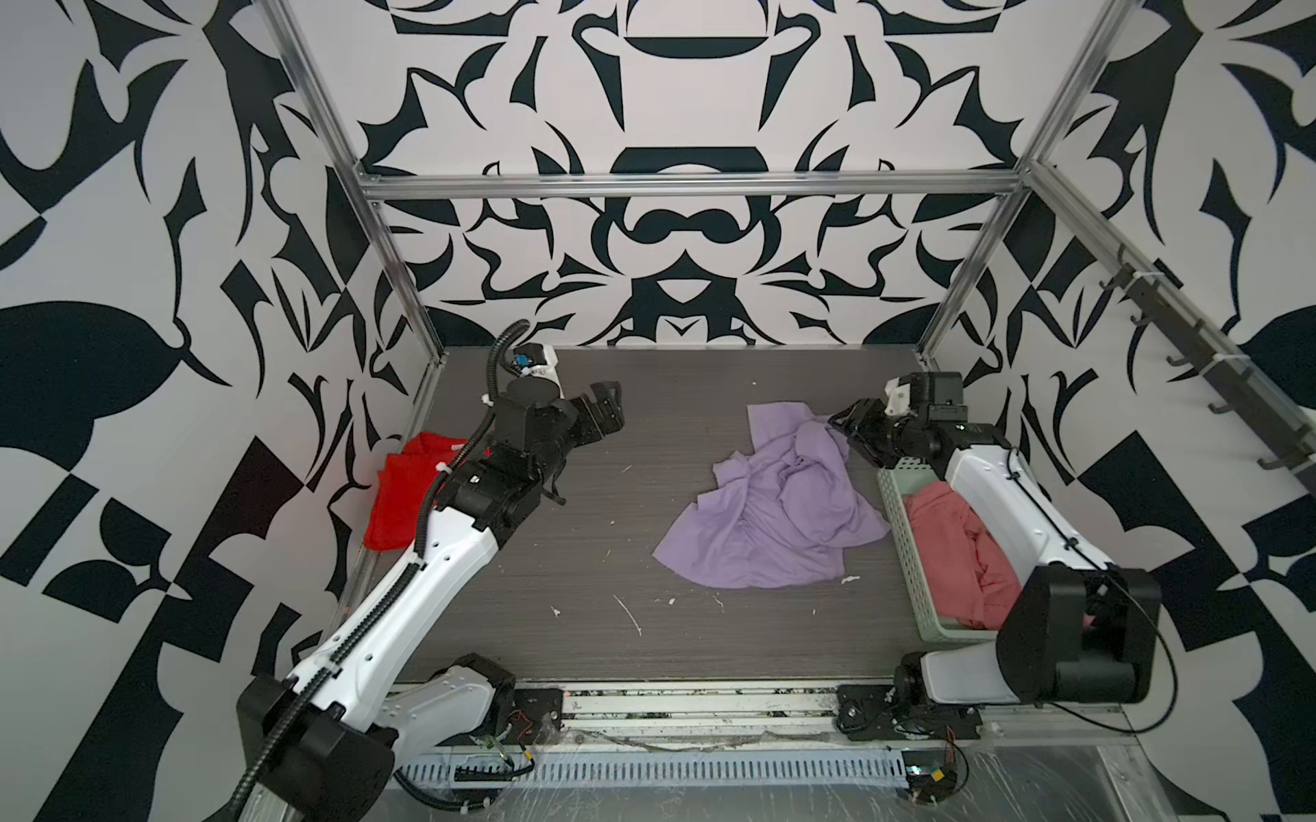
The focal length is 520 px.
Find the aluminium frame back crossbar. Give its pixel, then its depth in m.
(377, 189), 0.953 m
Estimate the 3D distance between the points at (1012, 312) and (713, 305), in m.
0.59
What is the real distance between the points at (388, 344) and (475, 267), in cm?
24.1
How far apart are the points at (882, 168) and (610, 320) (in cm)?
63.6
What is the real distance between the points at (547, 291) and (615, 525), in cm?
54.3
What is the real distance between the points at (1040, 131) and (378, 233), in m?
1.22
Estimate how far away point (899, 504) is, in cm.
89.0
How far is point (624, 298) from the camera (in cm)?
116.6
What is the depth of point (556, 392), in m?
0.56
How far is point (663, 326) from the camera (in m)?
1.24
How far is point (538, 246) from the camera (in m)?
1.08
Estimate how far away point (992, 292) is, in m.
1.06
